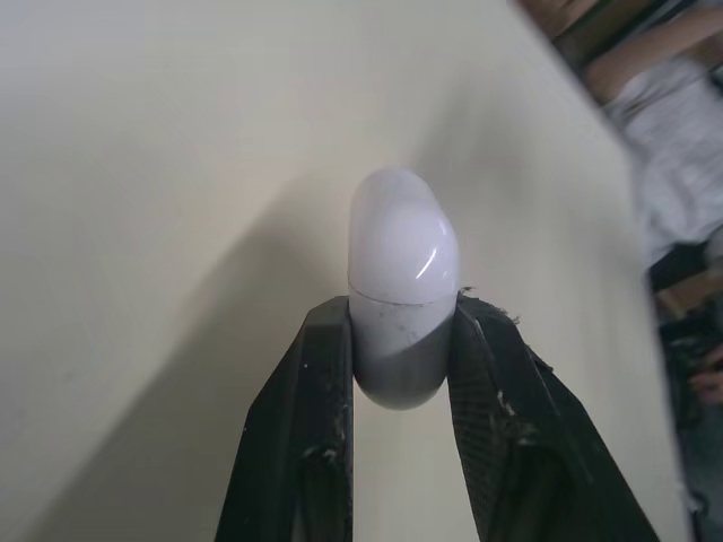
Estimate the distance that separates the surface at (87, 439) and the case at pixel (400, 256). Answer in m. about 0.069 m
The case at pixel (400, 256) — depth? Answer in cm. about 7.4 cm
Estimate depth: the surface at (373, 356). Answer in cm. about 8.2 cm
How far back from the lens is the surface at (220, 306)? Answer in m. about 0.109 m
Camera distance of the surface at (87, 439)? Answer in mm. about 84 mm
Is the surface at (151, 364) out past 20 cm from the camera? no
